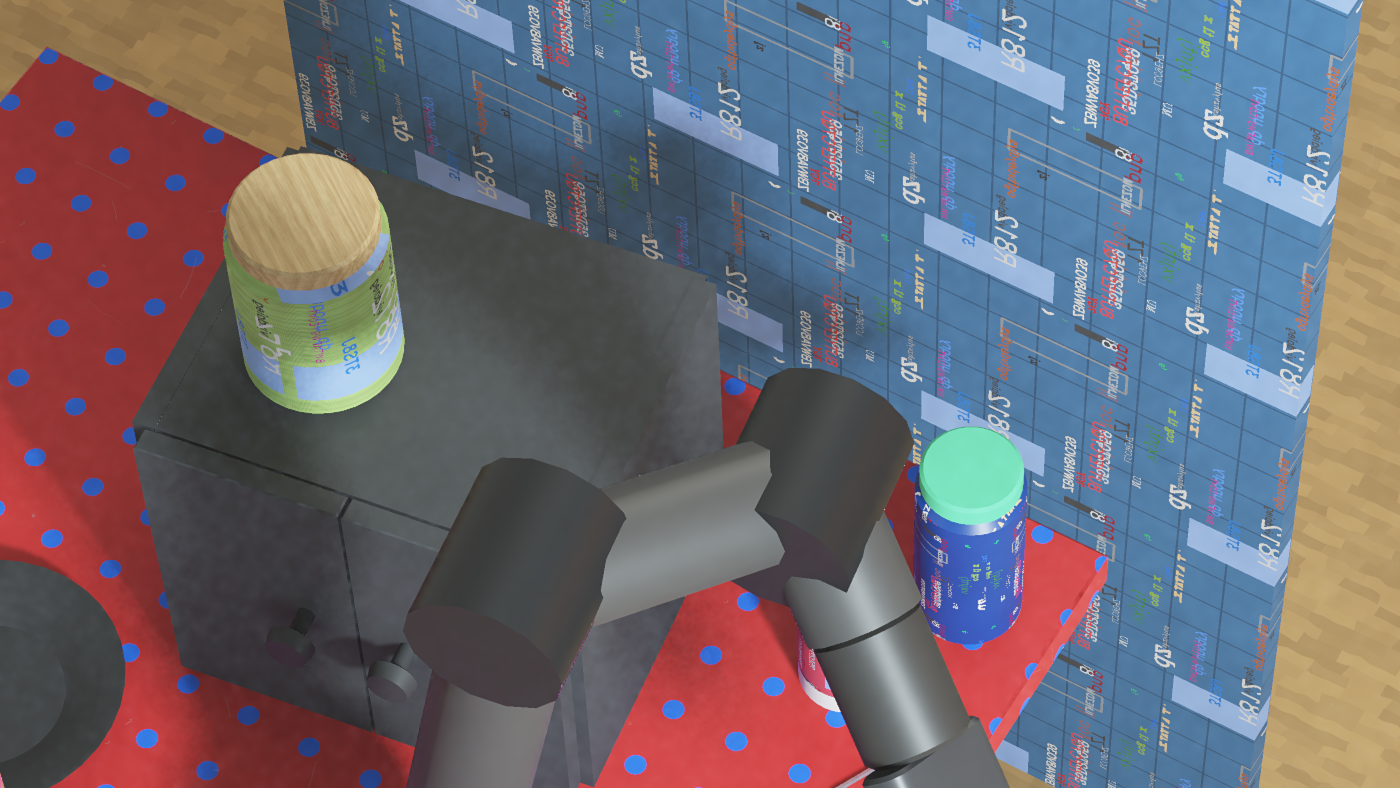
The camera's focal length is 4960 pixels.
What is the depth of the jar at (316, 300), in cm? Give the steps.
Actual span ≈ 14.2 cm
Endpoints: (292, 155), (335, 411)
Span in pixels = √((335 - 292)² + (411 - 155)²) = 260 px
Distance = focal length · actual span / span in pixels = 4960 · 14.2 / 260 = 270.9 cm
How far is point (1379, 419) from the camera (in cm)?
377.4
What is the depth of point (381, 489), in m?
2.589
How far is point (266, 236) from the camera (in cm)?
252.6
